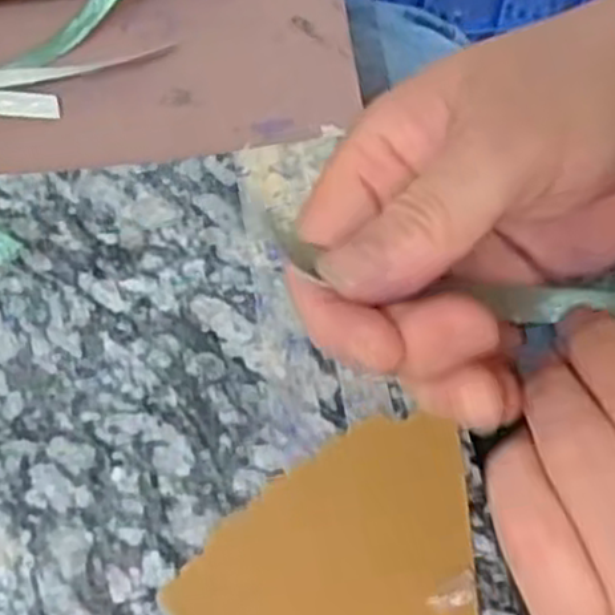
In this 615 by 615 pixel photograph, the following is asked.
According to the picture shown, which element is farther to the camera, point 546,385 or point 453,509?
point 453,509

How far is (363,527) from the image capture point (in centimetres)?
29.3

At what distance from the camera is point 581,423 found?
0.22 meters

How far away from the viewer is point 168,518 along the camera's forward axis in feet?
0.95

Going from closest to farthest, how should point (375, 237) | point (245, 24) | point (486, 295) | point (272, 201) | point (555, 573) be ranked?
point (555, 573), point (375, 237), point (486, 295), point (272, 201), point (245, 24)

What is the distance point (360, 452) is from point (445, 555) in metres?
0.04

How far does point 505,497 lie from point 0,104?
25.8 centimetres

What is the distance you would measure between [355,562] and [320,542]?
1.1 cm

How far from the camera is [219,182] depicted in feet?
1.16

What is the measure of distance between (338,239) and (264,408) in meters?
0.08

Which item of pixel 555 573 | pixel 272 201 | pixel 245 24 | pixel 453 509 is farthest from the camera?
pixel 245 24

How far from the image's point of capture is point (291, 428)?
31.0 centimetres

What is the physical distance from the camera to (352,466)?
30.3 cm

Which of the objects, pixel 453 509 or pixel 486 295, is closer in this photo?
pixel 486 295

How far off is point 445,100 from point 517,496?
9.6 centimetres

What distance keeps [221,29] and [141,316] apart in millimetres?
150

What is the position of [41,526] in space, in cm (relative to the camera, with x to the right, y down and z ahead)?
(-7.8, 6.3, 28.7)

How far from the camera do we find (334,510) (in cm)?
29.6

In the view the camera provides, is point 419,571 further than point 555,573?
Yes

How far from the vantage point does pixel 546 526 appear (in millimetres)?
216

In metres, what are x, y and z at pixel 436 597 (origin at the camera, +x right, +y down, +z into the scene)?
(0.034, 0.077, 0.282)

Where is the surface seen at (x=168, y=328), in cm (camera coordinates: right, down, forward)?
(-4.6, 0.7, 32.2)

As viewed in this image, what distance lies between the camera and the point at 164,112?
1.263 ft
